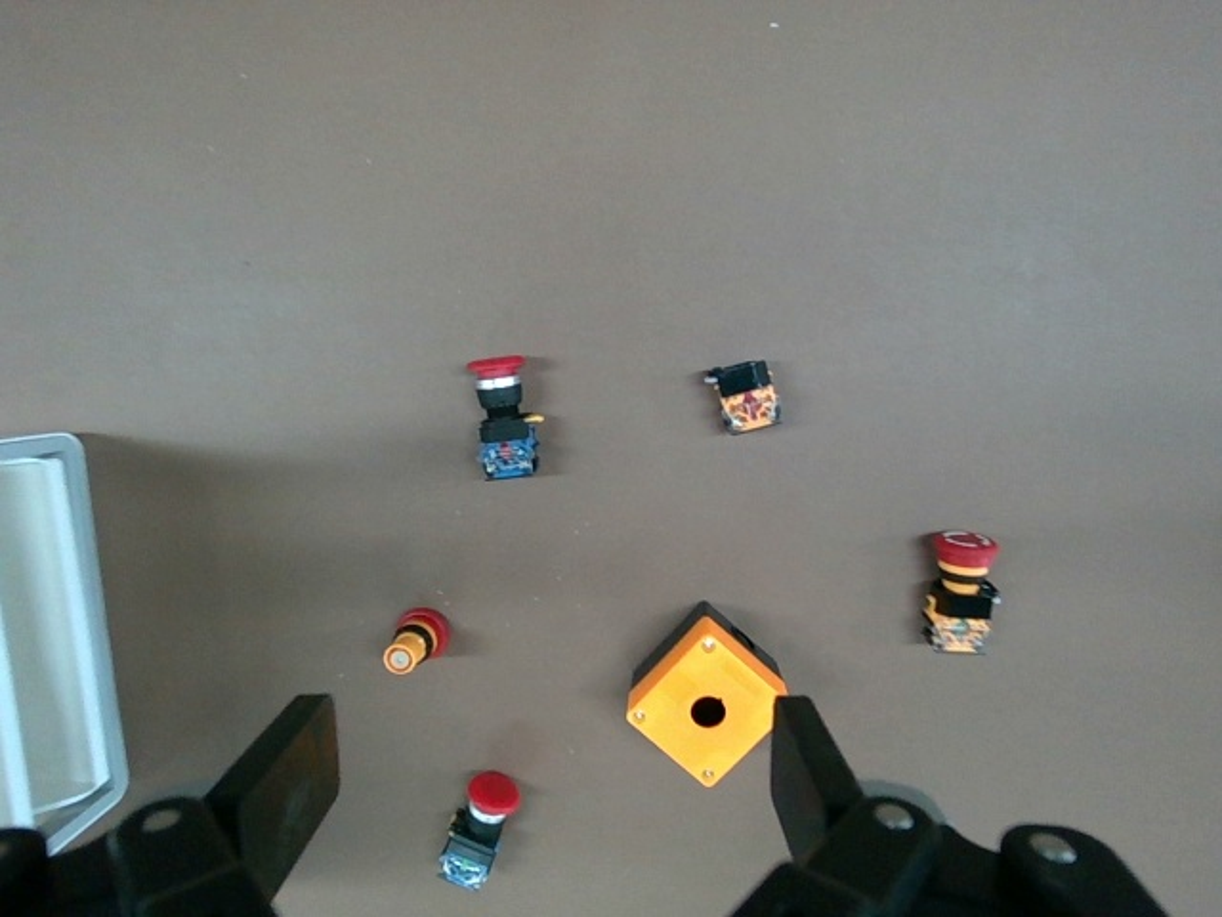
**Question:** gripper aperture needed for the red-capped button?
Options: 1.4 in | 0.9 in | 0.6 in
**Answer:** 1.4 in

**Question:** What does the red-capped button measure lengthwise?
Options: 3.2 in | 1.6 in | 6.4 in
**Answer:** 3.2 in

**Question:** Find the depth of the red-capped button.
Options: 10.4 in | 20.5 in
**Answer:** 20.5 in

